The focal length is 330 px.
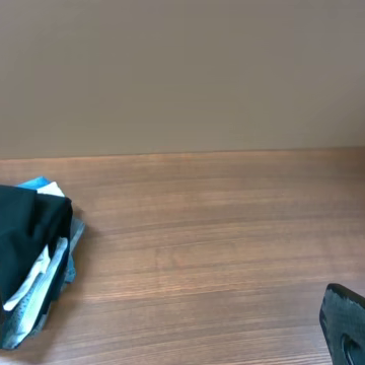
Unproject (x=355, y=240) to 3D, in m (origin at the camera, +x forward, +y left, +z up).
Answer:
(0.745, -0.381, -0.129)

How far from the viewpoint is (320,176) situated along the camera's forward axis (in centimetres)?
86.2

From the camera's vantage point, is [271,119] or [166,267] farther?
[271,119]

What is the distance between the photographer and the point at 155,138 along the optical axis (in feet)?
2.642

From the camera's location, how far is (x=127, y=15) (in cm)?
55.7

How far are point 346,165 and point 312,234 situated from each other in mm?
273

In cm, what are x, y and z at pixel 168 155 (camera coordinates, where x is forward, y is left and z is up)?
(85.2, 3.7, 6.9)

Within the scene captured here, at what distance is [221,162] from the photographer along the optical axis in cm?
85.6

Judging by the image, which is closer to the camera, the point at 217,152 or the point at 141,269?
the point at 141,269

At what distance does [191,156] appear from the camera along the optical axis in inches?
33.77

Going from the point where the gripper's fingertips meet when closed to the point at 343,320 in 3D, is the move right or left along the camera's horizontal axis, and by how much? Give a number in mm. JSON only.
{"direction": "right", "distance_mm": 47}

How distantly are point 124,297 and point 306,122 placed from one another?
1.982 feet

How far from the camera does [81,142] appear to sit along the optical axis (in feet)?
2.549

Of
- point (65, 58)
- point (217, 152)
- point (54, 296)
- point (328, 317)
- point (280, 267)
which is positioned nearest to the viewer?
point (328, 317)

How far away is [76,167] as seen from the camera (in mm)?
792

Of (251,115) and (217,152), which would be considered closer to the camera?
(251,115)

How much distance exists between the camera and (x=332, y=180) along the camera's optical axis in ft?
2.817

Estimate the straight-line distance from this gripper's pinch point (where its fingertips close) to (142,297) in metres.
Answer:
0.545

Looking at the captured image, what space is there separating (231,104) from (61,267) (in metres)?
0.497

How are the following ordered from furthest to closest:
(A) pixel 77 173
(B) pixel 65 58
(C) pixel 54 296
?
(A) pixel 77 173 → (B) pixel 65 58 → (C) pixel 54 296

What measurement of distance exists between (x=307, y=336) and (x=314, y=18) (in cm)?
57.8

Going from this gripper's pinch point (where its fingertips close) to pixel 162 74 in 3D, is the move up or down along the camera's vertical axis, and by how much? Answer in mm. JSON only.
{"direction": "up", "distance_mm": 251}

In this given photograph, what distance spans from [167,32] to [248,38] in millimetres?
154

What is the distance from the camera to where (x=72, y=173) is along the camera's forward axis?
2.555 ft

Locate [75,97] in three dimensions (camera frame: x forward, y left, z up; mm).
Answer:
(673, 223, 176)

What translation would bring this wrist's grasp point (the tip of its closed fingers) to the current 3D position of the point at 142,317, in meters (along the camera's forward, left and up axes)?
(0.488, 0.066, -0.206)

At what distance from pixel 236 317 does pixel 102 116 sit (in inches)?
19.53
